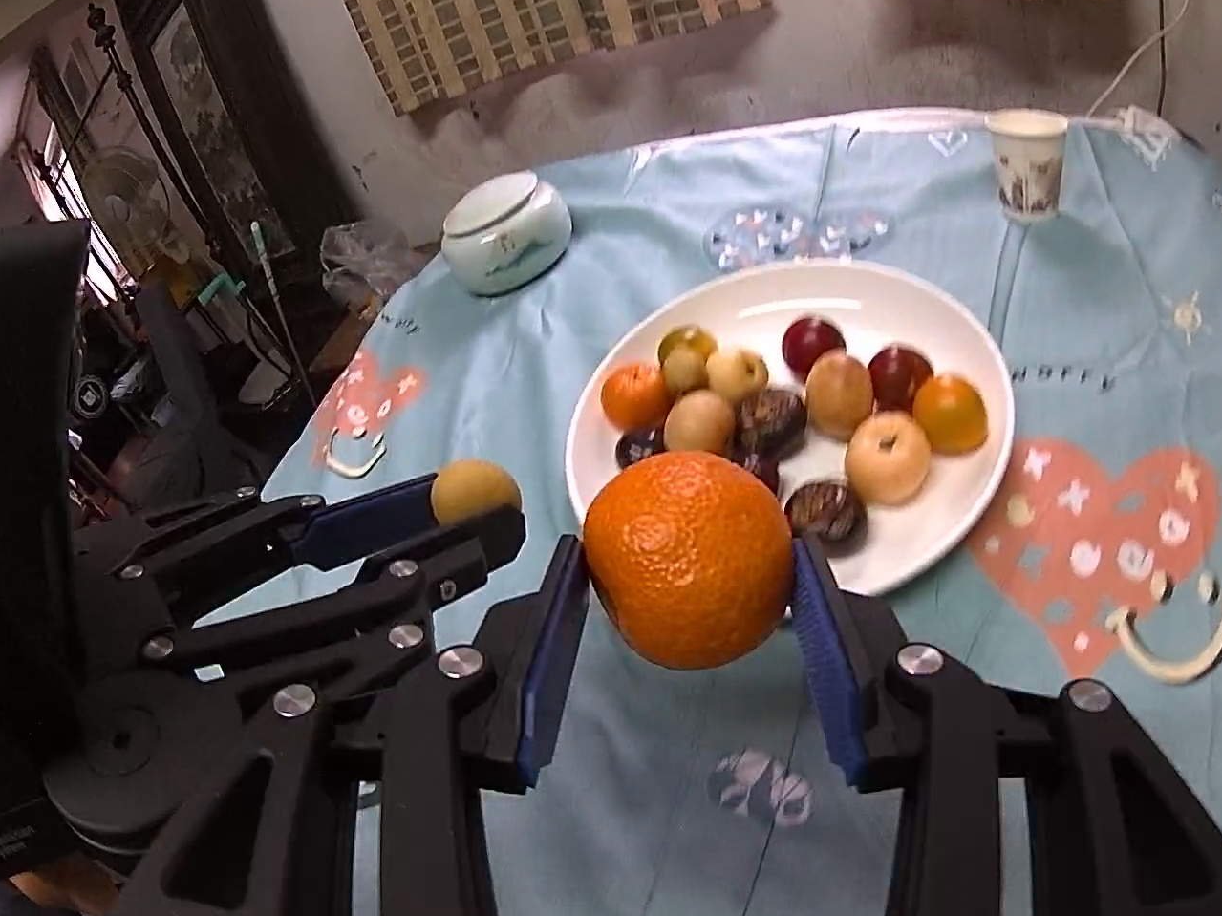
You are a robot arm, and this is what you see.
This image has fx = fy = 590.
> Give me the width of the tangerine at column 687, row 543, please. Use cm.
3.9 cm
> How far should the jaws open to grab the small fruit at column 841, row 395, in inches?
1.5 in
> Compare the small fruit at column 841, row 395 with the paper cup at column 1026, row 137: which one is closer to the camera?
the small fruit
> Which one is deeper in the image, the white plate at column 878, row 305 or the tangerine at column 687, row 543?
the white plate
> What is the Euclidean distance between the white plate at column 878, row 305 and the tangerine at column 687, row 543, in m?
0.306 m
